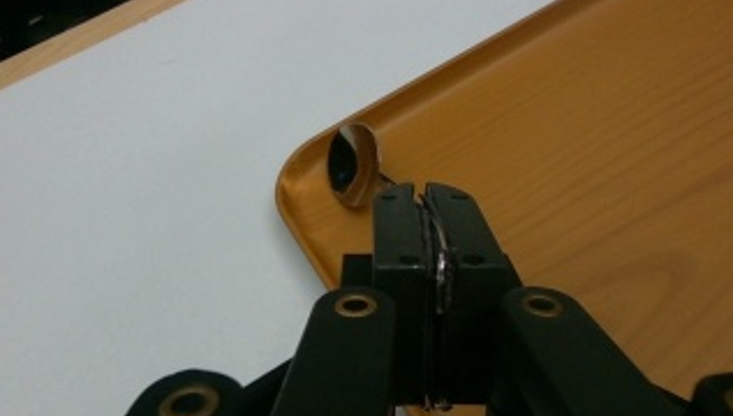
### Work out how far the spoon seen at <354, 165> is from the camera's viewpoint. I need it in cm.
It's about 21.5 centimetres away.

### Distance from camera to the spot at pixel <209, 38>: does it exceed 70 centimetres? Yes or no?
no

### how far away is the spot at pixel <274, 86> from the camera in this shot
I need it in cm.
Maybe 30.5 centimetres.

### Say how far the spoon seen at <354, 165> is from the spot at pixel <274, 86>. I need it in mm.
117 millimetres or so.

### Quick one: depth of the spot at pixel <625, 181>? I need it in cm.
Maybe 20.8 centimetres.

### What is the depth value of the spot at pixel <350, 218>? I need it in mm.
That's 226 millimetres.

